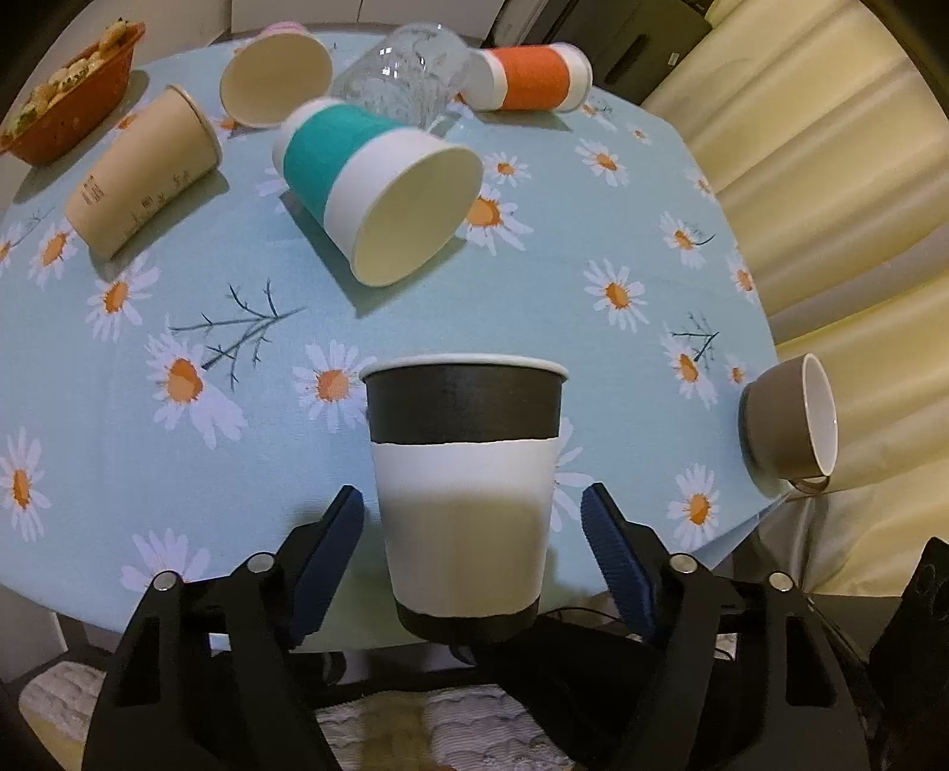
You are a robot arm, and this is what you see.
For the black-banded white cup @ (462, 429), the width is 5 cm.
